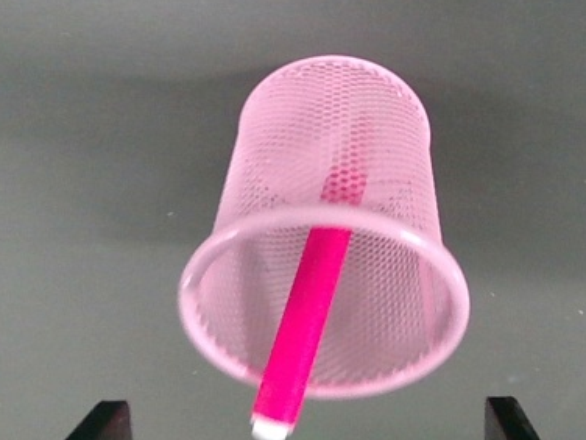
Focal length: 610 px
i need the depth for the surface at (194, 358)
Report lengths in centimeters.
38.0
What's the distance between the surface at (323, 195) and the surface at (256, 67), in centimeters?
9.2
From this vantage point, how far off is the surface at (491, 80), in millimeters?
235
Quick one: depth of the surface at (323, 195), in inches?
6.7
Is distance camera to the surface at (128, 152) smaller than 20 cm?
No
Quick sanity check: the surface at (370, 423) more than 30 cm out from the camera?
Yes
